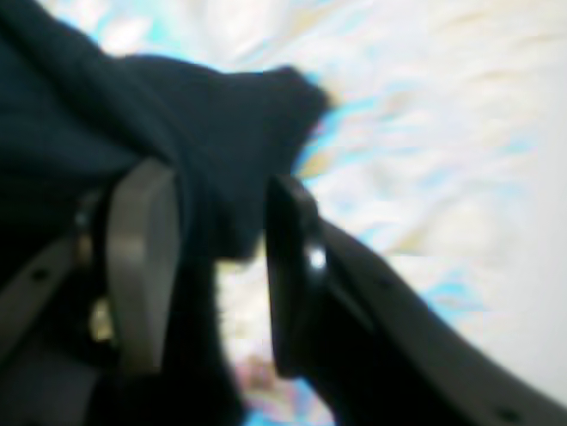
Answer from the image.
Which is further into the scene, the surface at (566, 189) or the surface at (329, 9)? the surface at (566, 189)
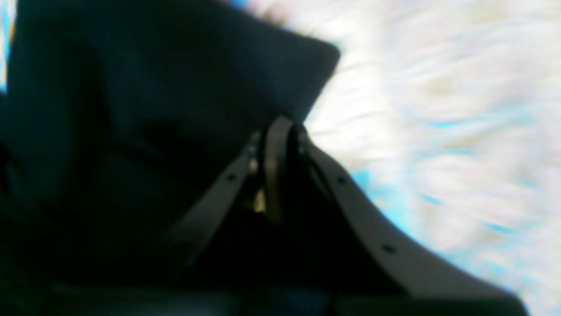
Which is further into the scene, the surface at (437, 245) or the surface at (198, 33)? the surface at (437, 245)
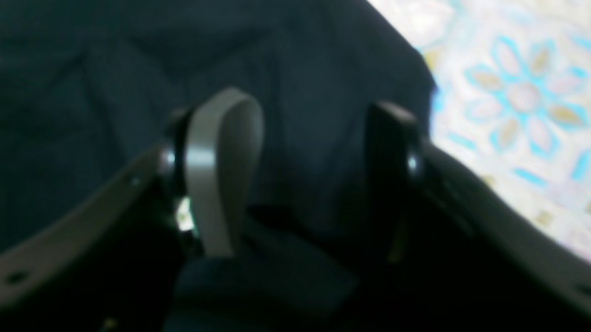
Which is further into the scene, the surface at (11, 11) or the surface at (147, 222)? the surface at (11, 11)
